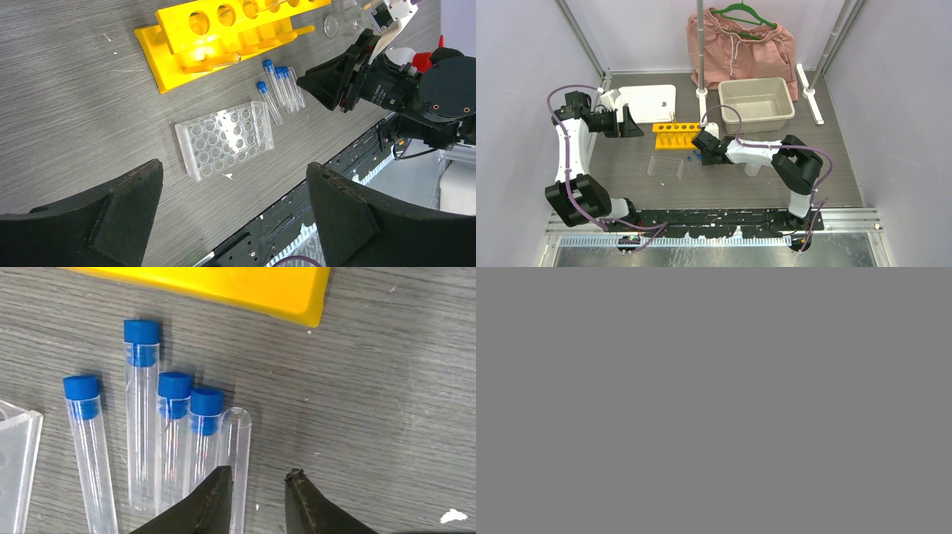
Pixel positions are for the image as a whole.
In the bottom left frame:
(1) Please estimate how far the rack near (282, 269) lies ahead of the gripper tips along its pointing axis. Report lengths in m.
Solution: 0.038 meters
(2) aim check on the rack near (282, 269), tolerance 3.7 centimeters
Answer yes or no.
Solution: no
